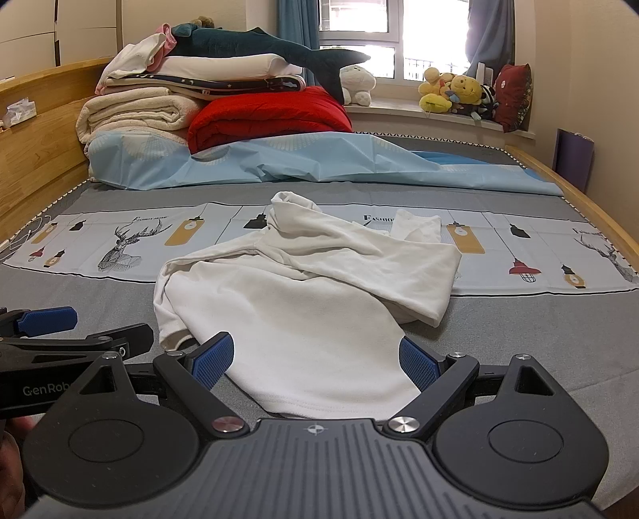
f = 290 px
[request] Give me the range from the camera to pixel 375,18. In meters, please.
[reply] 1.683 m
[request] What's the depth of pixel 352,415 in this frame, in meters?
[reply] 0.296 m
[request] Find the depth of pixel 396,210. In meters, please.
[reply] 0.700 m
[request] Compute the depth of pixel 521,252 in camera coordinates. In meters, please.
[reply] 0.537 m
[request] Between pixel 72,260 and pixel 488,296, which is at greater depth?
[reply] pixel 72,260
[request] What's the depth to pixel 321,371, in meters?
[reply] 0.344 m
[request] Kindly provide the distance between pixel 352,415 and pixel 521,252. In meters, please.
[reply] 0.508 m
